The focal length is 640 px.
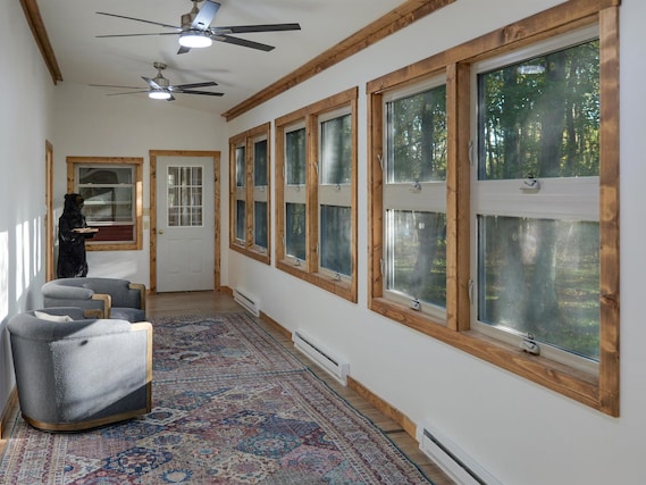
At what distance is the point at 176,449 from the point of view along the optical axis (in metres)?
3.66

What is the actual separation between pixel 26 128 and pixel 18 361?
2316 millimetres

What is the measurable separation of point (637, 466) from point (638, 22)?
5.08ft

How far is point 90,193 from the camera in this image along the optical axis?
9.27m

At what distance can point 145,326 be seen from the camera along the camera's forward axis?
4.09 meters

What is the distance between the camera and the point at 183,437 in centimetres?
384

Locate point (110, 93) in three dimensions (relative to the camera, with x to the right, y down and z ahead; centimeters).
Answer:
(-301, -211, 899)

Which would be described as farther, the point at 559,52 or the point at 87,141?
the point at 87,141

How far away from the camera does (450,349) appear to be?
11.4 feet

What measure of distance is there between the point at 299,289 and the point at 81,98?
4.83m

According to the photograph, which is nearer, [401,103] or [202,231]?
[401,103]

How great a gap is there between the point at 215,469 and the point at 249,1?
117 inches

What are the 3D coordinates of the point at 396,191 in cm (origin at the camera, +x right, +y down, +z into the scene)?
(50, -34, 428)

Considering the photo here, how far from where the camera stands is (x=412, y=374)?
154 inches

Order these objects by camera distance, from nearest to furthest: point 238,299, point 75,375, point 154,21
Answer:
1. point 75,375
2. point 154,21
3. point 238,299

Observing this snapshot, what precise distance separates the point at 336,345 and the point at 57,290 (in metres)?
2.40

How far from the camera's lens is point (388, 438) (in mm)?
3821

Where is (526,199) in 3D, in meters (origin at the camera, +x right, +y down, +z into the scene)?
(0.94, -0.20, 2.95)

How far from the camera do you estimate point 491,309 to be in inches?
131

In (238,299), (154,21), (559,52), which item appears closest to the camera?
(559,52)

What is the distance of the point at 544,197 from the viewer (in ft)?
9.26

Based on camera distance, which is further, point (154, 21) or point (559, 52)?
point (154, 21)

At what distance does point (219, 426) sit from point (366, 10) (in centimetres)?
283
